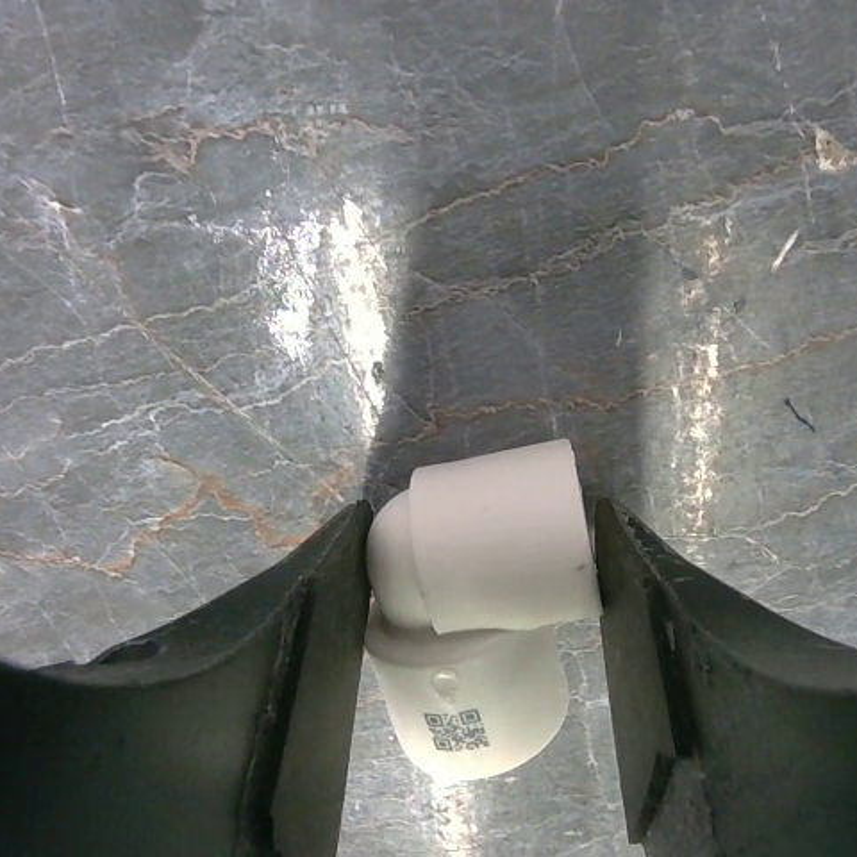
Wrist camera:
### Do you know how wide the white plastic elbow fitting is? Measure in millimeters. A rough figure will do.
46

